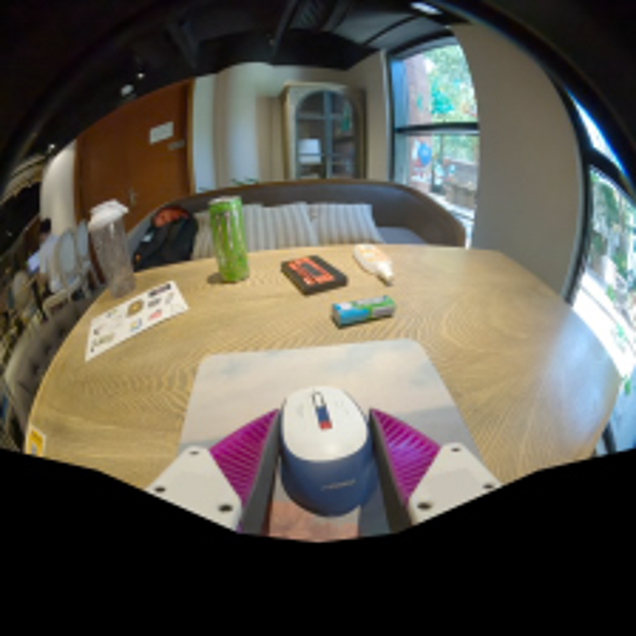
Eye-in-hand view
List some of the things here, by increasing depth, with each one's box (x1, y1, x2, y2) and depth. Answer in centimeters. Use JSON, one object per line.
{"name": "grey mouse pad", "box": [179, 341, 480, 539], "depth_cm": 24.4}
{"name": "blue and green small box", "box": [332, 295, 395, 327], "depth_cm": 31.5}
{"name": "green can", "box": [210, 196, 250, 281], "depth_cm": 36.4}
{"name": "white sticker sheet", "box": [85, 281, 190, 361], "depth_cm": 38.4}
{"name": "black and orange cassette tape", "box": [281, 256, 346, 295], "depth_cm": 41.9}
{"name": "white plastic bottle", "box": [355, 244, 395, 284], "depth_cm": 46.2}
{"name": "black backpack", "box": [133, 213, 199, 273], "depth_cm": 108.6}
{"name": "striped cushion", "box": [241, 204, 275, 253], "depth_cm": 113.3}
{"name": "striped cushion", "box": [270, 202, 318, 250], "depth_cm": 118.4}
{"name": "striped cushion", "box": [309, 202, 383, 244], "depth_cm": 121.2}
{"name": "brown sofa", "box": [128, 179, 466, 253], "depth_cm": 139.1}
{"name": "glass door cabinet", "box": [281, 82, 366, 179], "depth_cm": 208.1}

